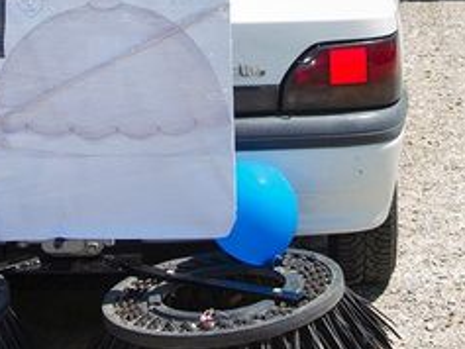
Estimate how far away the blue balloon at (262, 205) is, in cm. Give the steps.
Edge pixels: (272, 164), (247, 265)
Actual size ≈ 27.7 cm
Size in pixels = √((272 - 247)² + (265 - 164)²) = 104 px
Focal length ≈ 1330 px
Depth = focal length · actual size / size in pixels = 1330 · 27.7 / 104 = 354.2 cm
